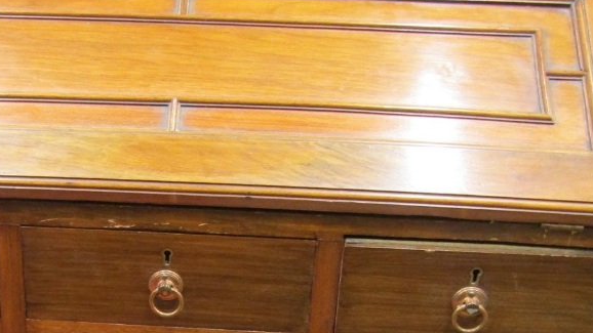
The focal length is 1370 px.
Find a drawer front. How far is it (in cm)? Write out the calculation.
Location: (176, 267)
Edges: (25, 272), (310, 286)
Size in the image = sqrt((310 - 25)^2 + (286 - 272)^2) = 285 px
True size ≈ 27.6 cm
Depth = focal length * true size / size in the image = 1370 * 27.6 / 285 = 132.7 cm
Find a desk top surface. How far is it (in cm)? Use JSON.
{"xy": [205, 50], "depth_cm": 136.3}
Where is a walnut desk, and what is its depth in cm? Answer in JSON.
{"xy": [190, 258], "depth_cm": 130.9}
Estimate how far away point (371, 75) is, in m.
1.34
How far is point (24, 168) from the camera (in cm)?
128.5
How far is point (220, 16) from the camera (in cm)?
137.9
